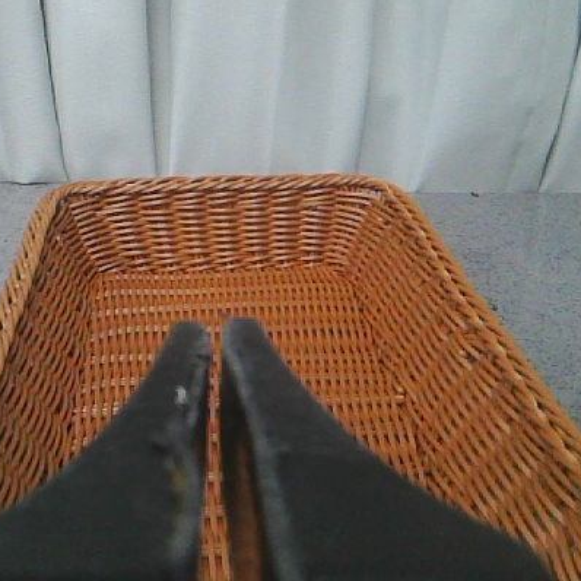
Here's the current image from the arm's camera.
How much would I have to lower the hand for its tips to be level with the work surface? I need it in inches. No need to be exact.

7 inches

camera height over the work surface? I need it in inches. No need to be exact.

10 inches

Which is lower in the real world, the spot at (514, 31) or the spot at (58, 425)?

The spot at (58, 425)

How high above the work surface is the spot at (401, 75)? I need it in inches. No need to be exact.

4 inches

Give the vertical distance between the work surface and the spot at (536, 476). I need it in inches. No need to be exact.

2 inches

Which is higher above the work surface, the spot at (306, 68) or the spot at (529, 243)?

The spot at (306, 68)

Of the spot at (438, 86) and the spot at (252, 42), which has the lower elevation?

The spot at (438, 86)

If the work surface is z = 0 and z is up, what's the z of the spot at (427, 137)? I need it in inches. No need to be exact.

2 inches

